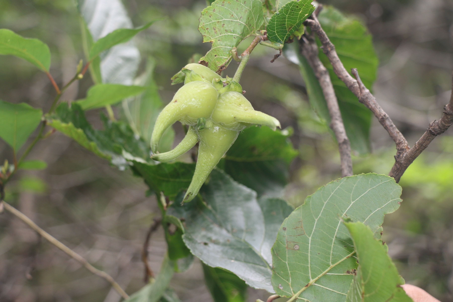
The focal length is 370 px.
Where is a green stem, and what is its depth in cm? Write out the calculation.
Pixel: (27, 152)
Opposite edges: (3, 185), (45, 121)
Span in the image = √((45 − 3)² + (185 − 121)²) = 77 px
Physical span ≈ 4.0 cm
Distance from the camera = focal length × physical span ÷ span in the image = 370 × 4.0 ÷ 77 = 19.2 cm
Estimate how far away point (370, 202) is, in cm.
12.7
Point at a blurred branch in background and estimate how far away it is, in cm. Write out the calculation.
Pixel: (329, 98)
Opposite edges: (314, 12), (351, 174)
Span in the image = √((351 − 314)² + (174 − 12)²) = 166 px
Physical span ≈ 7.5 cm
Distance from the camera = focal length × physical span ÷ span in the image = 370 × 7.5 ÷ 166 = 16.7 cm
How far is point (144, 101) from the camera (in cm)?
23.8
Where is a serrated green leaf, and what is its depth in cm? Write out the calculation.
Pixel: (350, 57)
Opposite edges: (337, 10), (363, 152)
Span in the image = √((363 − 337)² + (152 − 10)²) = 144 px
Physical span ≈ 7.6 cm
Distance from the camera = focal length × physical span ÷ span in the image = 370 × 7.6 ÷ 144 = 19.5 cm
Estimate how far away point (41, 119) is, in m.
0.186
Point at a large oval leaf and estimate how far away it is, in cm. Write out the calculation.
Pixel: (233, 228)
Opposite edges: (159, 165), (272, 290)
Span in the image = √((272 − 159)² + (290 − 165)²) = 169 px
Physical span ≈ 7.6 cm
Distance from the camera = focal length × physical span ÷ span in the image = 370 × 7.6 ÷ 169 = 16.6 cm
